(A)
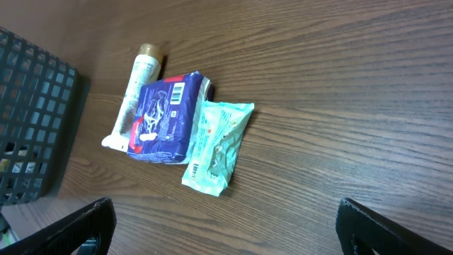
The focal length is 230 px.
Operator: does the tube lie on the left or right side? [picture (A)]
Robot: Left
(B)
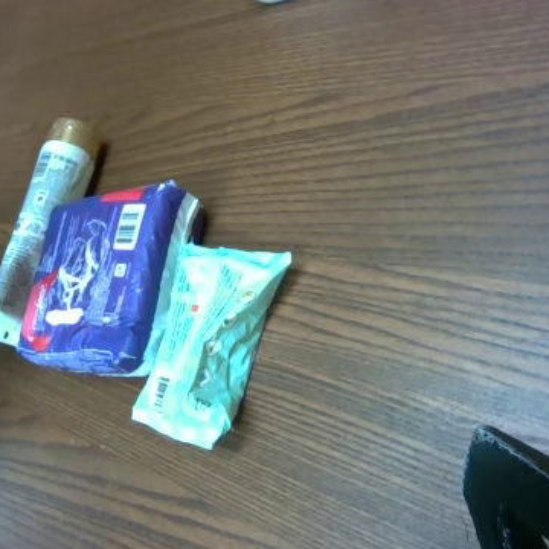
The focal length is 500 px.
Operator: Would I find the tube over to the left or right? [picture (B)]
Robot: Left
